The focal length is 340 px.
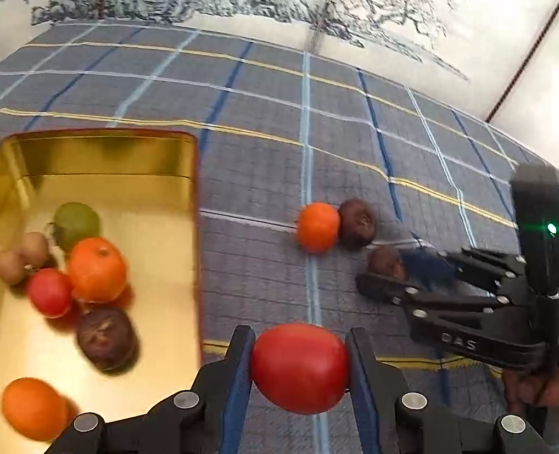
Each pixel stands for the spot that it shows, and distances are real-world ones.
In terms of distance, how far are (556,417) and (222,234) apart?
0.986 feet

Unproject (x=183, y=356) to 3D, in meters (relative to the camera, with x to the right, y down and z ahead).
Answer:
(-0.061, 0.080, 0.193)

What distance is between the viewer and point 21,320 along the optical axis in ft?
0.56

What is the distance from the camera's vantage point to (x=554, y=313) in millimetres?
132

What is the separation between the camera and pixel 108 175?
0.876 feet

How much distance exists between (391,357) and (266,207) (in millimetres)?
160

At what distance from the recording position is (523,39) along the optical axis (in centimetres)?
55.7

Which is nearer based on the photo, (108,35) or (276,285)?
(276,285)

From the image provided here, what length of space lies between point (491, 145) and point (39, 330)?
0.72 metres

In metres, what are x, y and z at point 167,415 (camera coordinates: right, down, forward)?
(-0.026, 0.042, 0.065)

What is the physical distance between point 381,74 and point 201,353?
750 millimetres

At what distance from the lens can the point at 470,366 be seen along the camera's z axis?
0.23 metres

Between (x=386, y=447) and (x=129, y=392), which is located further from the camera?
(x=129, y=392)

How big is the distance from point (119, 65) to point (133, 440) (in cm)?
48.2

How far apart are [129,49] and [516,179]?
21.19 inches

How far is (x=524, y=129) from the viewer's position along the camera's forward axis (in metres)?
0.73

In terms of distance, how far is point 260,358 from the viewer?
0.10 m

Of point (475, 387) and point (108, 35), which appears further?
point (108, 35)

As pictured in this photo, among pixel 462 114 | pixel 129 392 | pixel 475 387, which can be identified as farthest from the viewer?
pixel 462 114

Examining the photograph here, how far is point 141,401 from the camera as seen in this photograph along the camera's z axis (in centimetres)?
16.7

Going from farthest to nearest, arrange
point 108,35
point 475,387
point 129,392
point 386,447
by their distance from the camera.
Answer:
point 108,35, point 475,387, point 129,392, point 386,447

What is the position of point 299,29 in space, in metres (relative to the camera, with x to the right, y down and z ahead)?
(0.038, -0.435, 0.651)

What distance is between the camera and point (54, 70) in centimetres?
37.0
